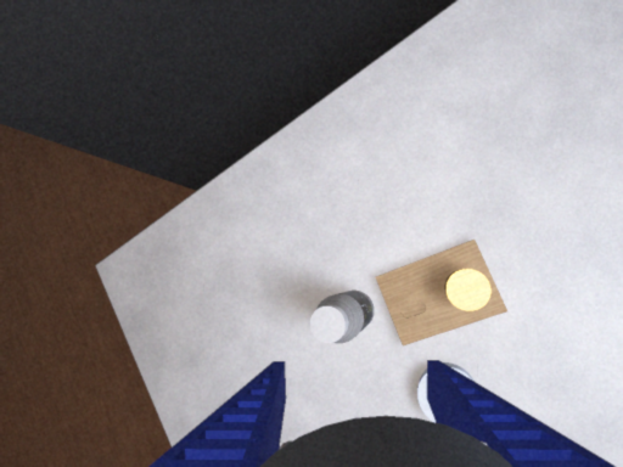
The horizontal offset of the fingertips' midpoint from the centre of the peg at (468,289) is 0.064m.
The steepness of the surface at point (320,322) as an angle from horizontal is 0°.
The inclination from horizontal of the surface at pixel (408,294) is 1°.
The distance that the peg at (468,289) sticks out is 0.034m.
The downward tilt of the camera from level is 72°.
